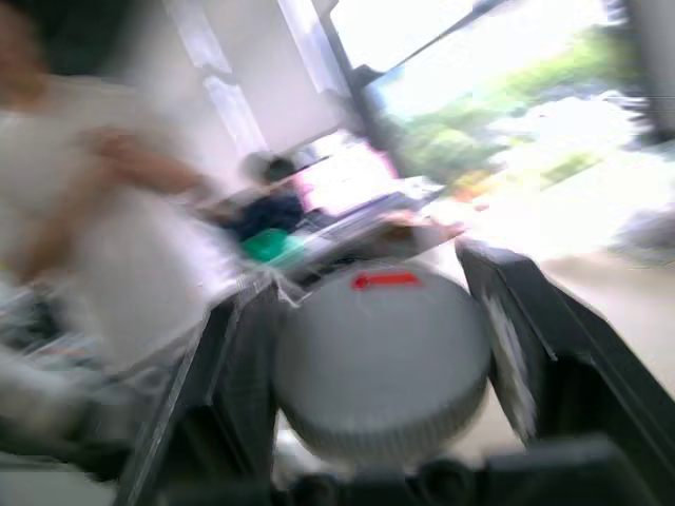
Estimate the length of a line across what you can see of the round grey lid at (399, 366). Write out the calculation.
True size ~ 4.3 cm
Edge pixels: (274, 366), (488, 366)
Size in the image = 488 - 274 = 214 px
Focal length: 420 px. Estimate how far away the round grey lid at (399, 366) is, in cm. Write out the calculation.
Depth = focal length * true size / size in the image = 420 * 4.3 / 214 = 8.4 cm
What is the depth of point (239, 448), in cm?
6.9
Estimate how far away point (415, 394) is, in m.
0.073
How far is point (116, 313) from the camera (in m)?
0.984
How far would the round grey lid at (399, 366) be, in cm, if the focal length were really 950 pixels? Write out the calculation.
Depth = focal length * true size / size in the image = 950 * 4.3 / 214 = 19.1 cm
